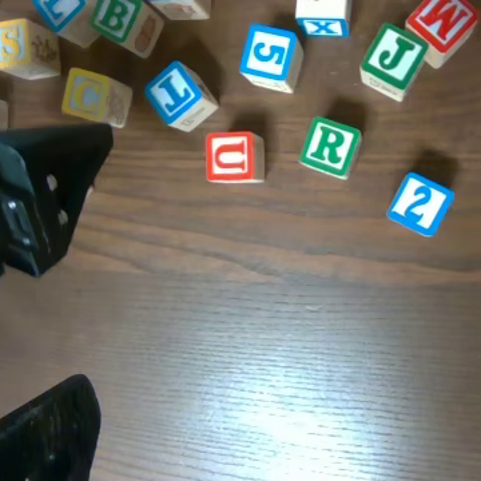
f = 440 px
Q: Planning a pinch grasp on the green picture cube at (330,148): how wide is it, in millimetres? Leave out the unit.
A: 31
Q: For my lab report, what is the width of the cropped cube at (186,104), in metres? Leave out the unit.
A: 0.033
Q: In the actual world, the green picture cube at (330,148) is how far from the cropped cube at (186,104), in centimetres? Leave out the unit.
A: 9.6
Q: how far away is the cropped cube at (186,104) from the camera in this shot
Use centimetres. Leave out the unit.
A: 27.3
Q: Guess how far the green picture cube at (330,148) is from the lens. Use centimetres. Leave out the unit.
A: 26.0
